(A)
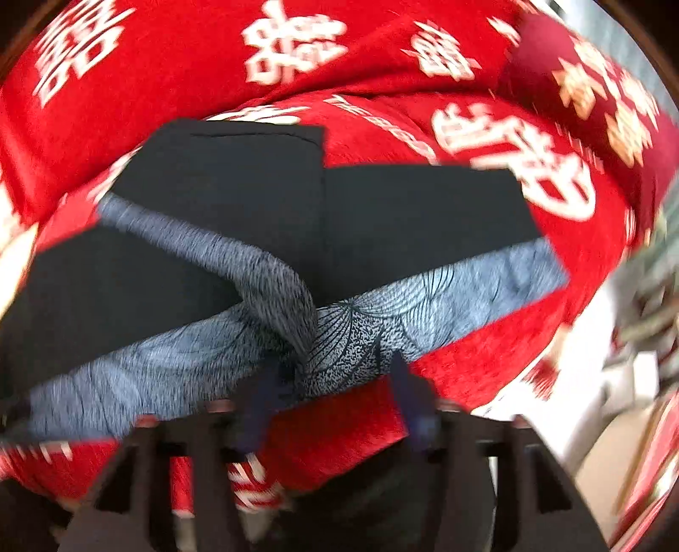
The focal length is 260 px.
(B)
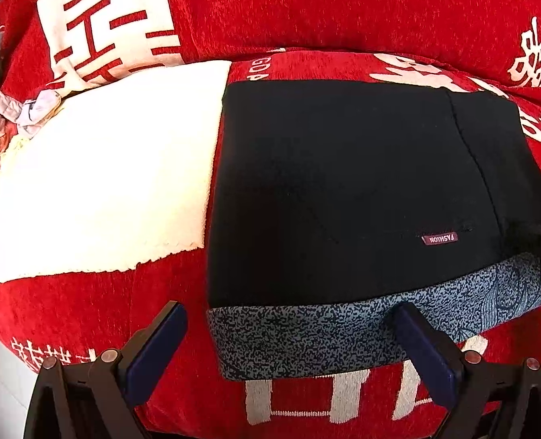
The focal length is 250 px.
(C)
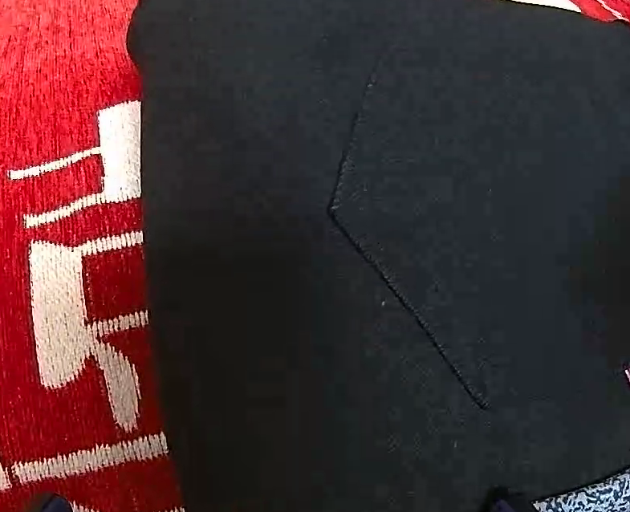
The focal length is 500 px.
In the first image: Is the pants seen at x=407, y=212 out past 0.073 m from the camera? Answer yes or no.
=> Yes.
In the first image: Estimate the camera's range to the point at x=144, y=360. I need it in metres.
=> 0.119 m.
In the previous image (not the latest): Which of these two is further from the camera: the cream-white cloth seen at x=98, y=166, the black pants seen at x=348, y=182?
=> The cream-white cloth.
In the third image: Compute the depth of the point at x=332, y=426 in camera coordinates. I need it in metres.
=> 0.101 m.
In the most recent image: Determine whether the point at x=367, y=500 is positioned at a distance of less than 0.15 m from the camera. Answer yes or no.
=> Yes.
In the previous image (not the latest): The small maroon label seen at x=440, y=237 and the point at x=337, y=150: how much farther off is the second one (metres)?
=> 0.028 m.
